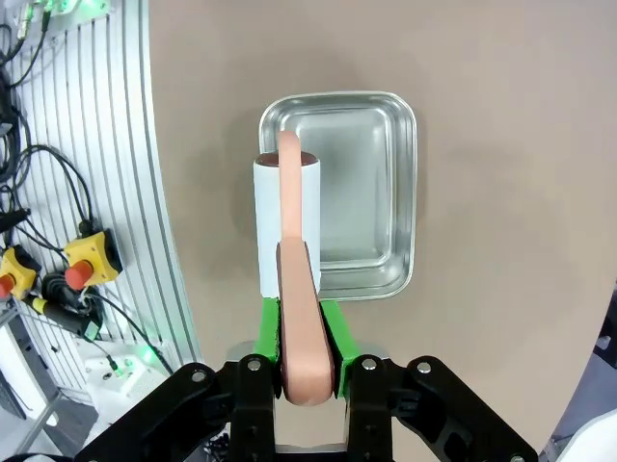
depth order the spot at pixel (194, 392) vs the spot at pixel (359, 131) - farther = the spot at pixel (359, 131)
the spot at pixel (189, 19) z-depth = 28.4cm
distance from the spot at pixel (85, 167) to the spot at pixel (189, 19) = 33.5cm
